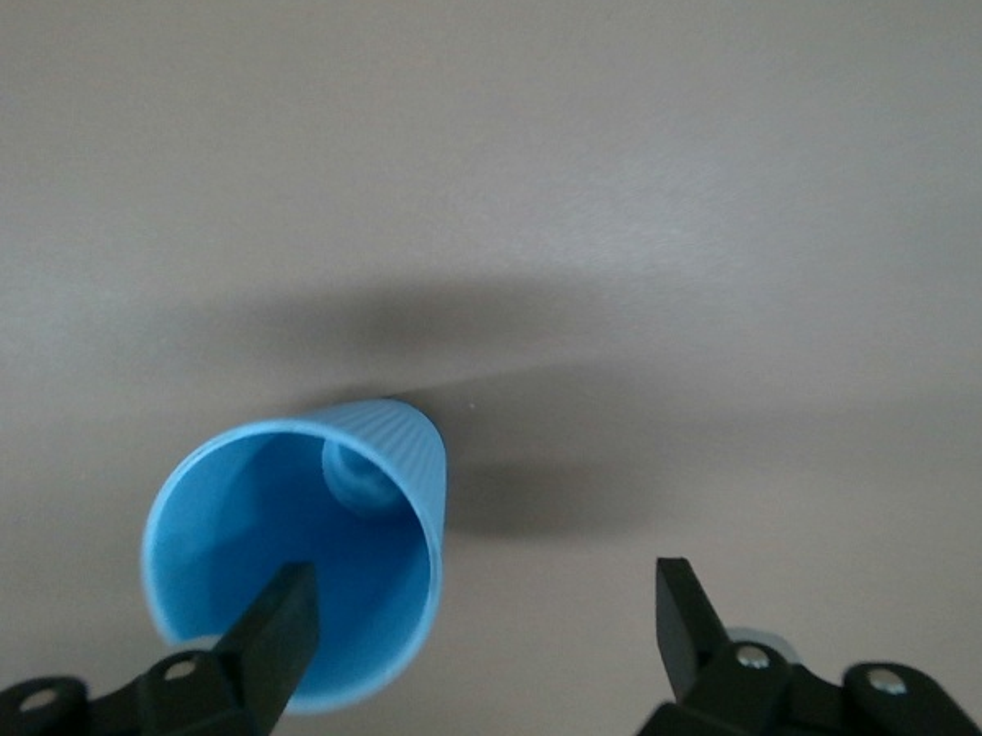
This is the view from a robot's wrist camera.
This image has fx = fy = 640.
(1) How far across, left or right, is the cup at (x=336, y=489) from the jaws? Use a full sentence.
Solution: Compared with the fingertips, the cup at (x=336, y=489) sits off to the side by 7.2 centimeters to the left.
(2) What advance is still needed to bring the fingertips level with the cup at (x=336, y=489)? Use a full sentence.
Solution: Only counting the approach direction, the cup at (x=336, y=489) is forward of the fingertip plane by 11.2 centimeters.
